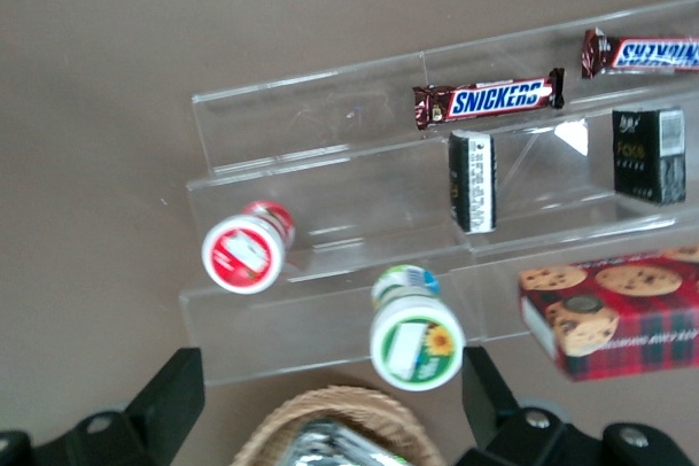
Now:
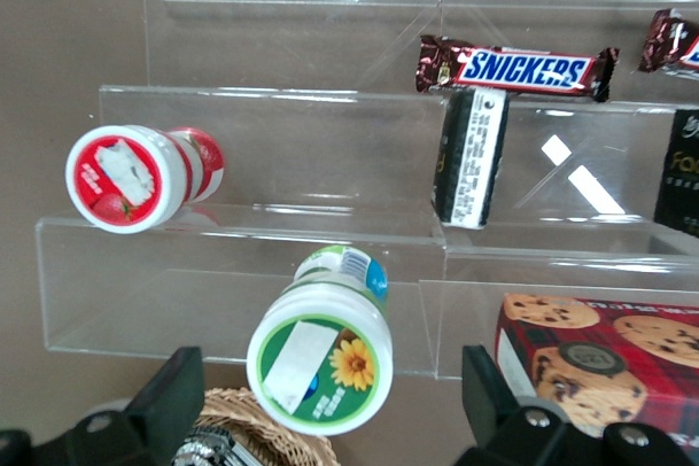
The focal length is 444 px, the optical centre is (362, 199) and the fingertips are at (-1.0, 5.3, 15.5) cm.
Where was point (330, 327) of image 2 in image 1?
[419, 323]
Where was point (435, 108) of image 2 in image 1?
[438, 145]
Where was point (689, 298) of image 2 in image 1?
[647, 244]
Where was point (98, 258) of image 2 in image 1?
[224, 313]
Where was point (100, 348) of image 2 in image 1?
[244, 375]
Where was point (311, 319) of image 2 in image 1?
[407, 321]
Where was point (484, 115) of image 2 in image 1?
[479, 154]
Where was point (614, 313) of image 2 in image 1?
[595, 270]
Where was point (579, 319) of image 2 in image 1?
[572, 280]
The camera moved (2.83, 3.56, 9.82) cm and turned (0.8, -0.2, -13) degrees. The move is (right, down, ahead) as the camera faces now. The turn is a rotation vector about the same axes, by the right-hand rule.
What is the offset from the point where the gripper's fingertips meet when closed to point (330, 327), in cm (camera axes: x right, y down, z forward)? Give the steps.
Same point in image 1: (419, 323)
Lens distortion: small
Corrected for the turn = (419, 323) rotated by (-0.8, 0.2, 13) degrees = (391, 340)
Disparity in x = 391 - 330 = 61 px
Pixels from centre = 391 - 362 = 29 px
Depth = (focal length · move right - pixels from centre · move ahead) / disparity = (444 · 2.83 - 29 · 9.82) / 61 = (1256.52 - 284.78) / 61 = 971.74 / 61 = 15.9 cm
Right of the camera = (x - centre x) · depth / focal length = (330 - 362) · 15.9 / 444 = -1.1 cm
Down from the camera = (y - centre y) · depth / focal length = (327 - 199) · 15.9 / 444 = 4.6 cm
Offset = (right, down, depth) - fingertips = (-1.1, 4.6, 15.9) - (-1.0, 5.3, 15.5) = (-0.1, -0.7, 0.4) cm
Is that point where the fingertips would close? maybe
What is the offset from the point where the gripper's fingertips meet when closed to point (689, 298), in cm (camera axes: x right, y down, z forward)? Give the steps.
Same point in image 1: (647, 244)
Lens distortion: small
Corrected for the turn = (647, 244) rotated by (-0.8, 0.2, 13) degrees = (632, 314)
Disparity in x = 632 - 689 = -57 px
Pixels from centre = 632 - 362 = 270 px
Depth = (focal length · move right - pixels from centre · move ahead) / disparity = (444 · 2.83 - 270 · 9.82) / (-57) = (1256.52 - 2651.4) / (-57) = -1394.88 / (-57) = 24.5 cm
Right of the camera ≈ 18.3 cm
Down from the camera ≈ 5.6 cm
Offset = (right, down, depth) - fingertips = (18.3, 5.6, 24.5) - (-1.0, 5.3, 15.5) = (19.3, 0.3, 9.0) cm
Is that point where the fingertips would close? no
